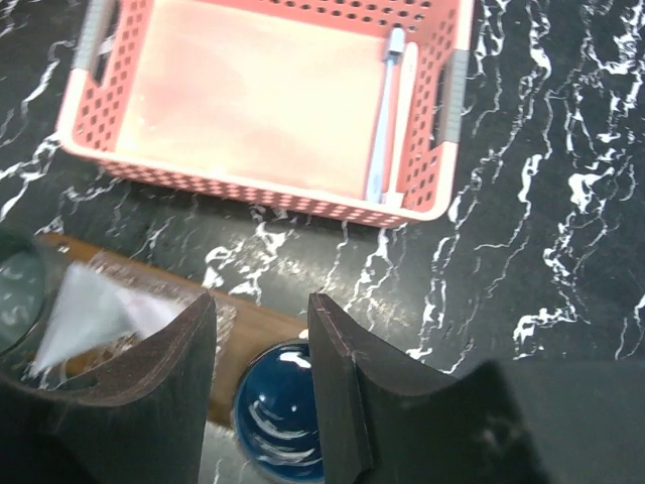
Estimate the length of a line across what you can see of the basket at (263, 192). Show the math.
Actual size ≈ 30.0 cm
Edge pixels: (69, 73), (460, 117)
Apparent size = √((460 - 69)² + (117 - 73)²) = 393 px
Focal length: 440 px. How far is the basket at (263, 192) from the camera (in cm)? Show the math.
Distance = focal length × actual size / apparent size = 440 × 30.0 / 393 = 33.6 cm
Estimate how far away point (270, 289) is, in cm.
39.2
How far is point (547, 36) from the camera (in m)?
0.445
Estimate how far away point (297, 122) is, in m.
0.414
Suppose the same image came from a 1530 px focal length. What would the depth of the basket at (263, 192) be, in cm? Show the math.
Distance = focal length × actual size / apparent size = 1530 × 30.0 / 393 = 116.8 cm
